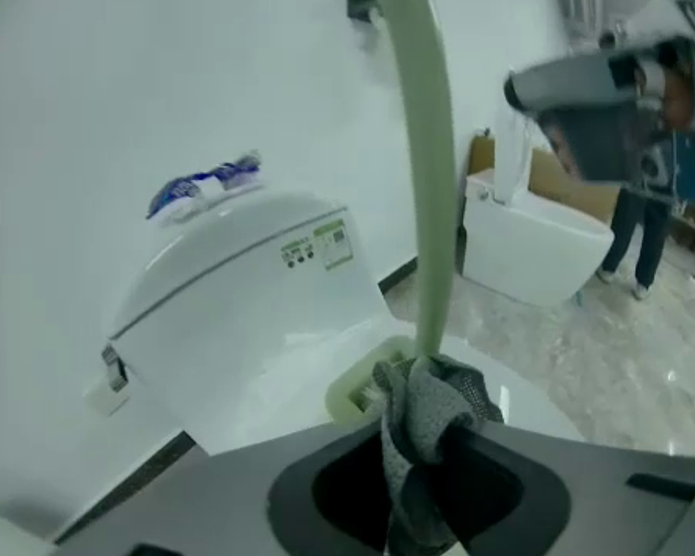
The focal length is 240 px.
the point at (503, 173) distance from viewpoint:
74 cm
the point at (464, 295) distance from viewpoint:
100 cm
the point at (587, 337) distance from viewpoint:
67 cm
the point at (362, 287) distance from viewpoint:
43 cm
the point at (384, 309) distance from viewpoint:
47 cm
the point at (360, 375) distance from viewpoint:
17 cm
